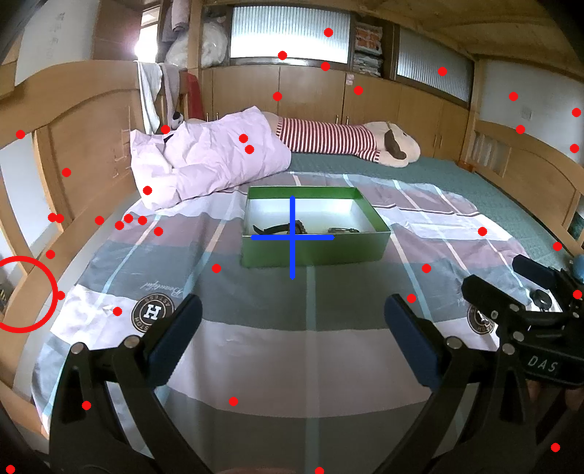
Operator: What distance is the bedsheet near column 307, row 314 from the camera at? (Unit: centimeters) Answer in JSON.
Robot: {"result_cm": 32.8}
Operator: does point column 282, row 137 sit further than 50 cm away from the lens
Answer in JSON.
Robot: {"result": true}
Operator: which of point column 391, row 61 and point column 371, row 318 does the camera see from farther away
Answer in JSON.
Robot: {"result": "point column 391, row 61"}
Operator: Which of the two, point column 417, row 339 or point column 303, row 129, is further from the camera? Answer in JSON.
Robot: {"result": "point column 303, row 129"}
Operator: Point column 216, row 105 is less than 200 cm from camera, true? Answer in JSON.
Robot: {"result": true}
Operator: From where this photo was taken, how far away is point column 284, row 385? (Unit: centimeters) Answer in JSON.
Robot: {"result_cm": 23.0}
